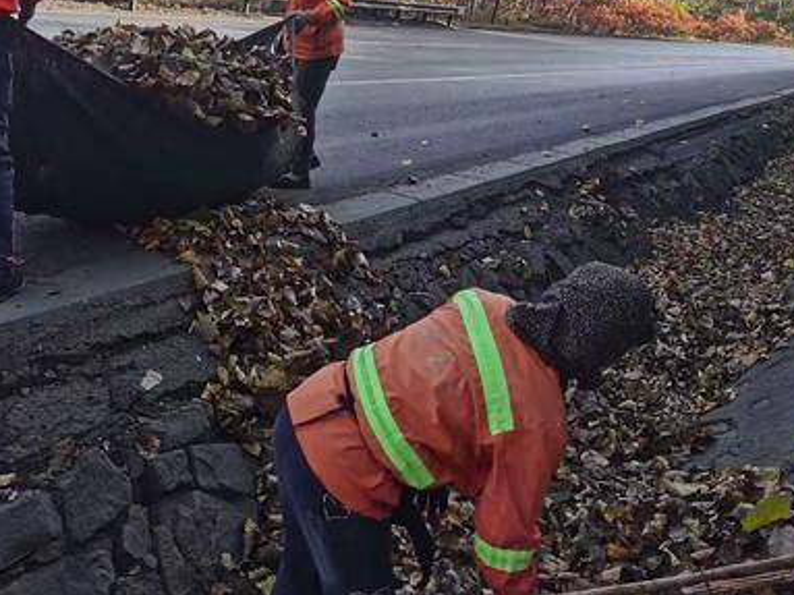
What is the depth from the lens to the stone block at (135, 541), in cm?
322.1
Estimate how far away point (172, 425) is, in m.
3.594
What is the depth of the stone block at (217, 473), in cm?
362.1
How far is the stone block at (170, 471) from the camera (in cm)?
344.1
